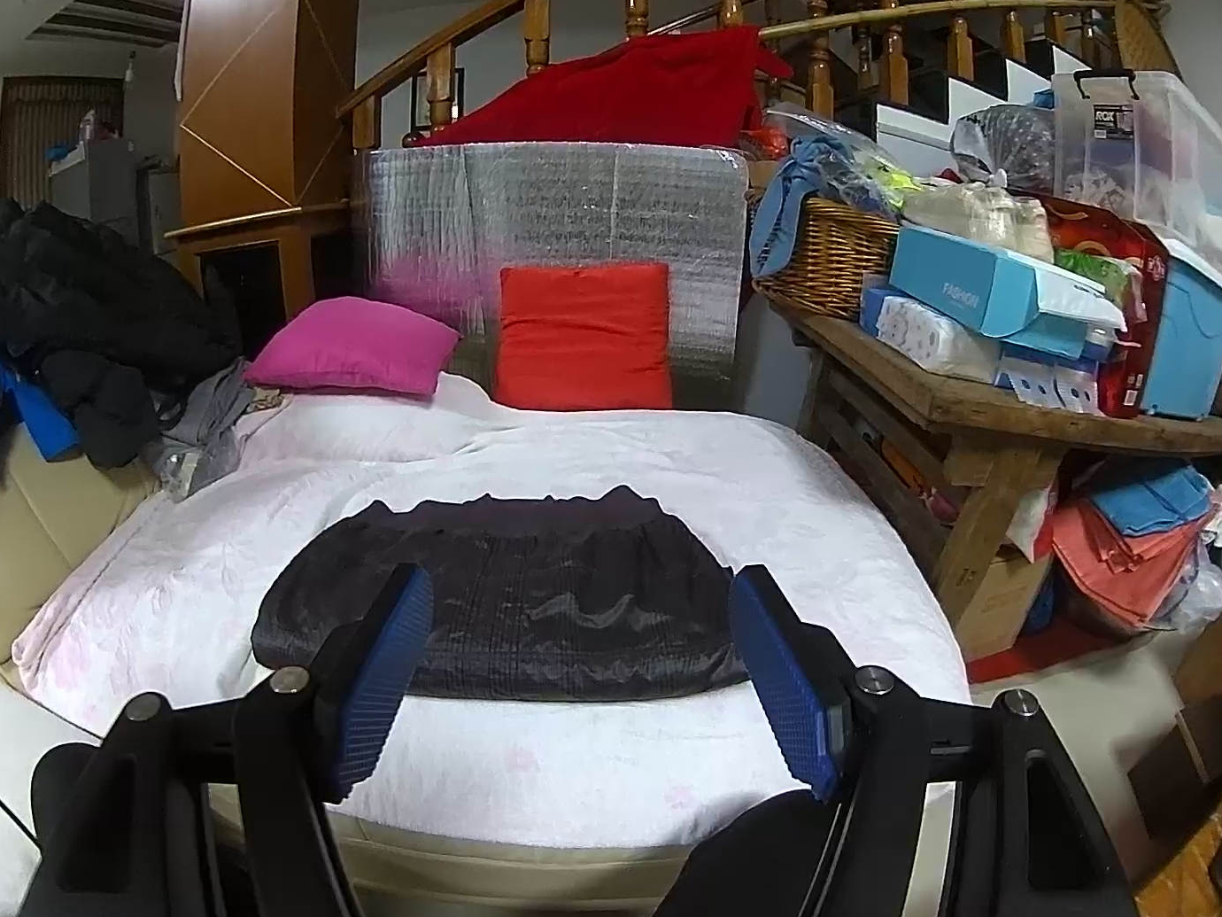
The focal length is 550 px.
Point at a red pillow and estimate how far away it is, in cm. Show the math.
Location: (584, 337)
Edges: (496, 339), (667, 335)
Apparent size = √((667 - 496)² + (339 - 335)²) = 171 px
True size ≈ 37.9 cm
Distance = focal length · true size / apparent size = 550 · 37.9 / 171 = 121.9 cm
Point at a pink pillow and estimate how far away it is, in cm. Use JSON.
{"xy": [354, 356], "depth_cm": 91.6}
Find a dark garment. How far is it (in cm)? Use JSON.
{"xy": [505, 598], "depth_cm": 50.4}
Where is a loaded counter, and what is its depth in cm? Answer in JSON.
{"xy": [1001, 412], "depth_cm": 53.7}
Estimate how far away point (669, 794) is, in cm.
38.8
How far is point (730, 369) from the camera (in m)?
1.303
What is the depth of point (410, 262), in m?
1.267
